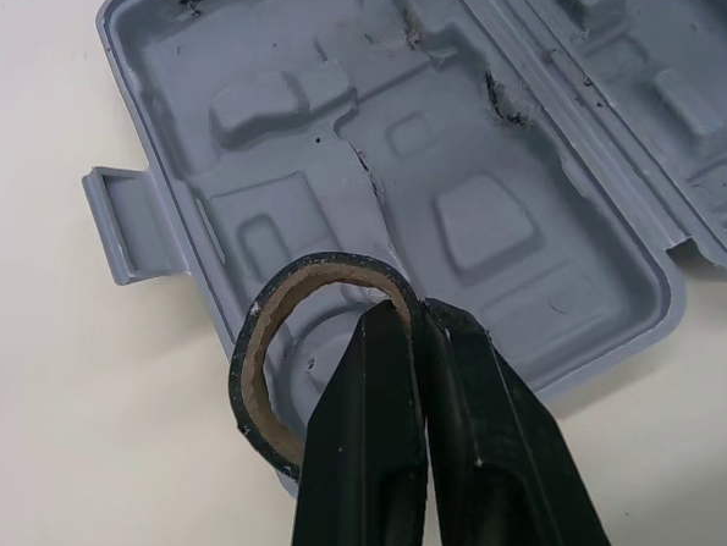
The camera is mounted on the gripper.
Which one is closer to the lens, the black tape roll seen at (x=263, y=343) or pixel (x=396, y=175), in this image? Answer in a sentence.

When the black tape roll seen at (x=263, y=343) and pixel (x=396, y=175) are compared by distance to the camera, the closer is the black tape roll seen at (x=263, y=343).

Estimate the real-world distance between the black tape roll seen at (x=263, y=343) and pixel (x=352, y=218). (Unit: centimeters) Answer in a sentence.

A string stretched from the black tape roll seen at (x=263, y=343) to pixel (x=352, y=218) would measure 7 centimeters.

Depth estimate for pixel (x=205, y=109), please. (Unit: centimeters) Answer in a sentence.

In this image, the depth of pixel (x=205, y=109) is roughly 17 centimeters.

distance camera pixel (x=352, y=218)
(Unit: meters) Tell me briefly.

Pixel (x=352, y=218) has a depth from the camera of 0.15 meters.

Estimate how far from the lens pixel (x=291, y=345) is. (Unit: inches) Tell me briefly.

In camera coordinates, pixel (x=291, y=345) has a depth of 6 inches.

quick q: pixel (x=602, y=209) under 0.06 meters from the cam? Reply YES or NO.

NO

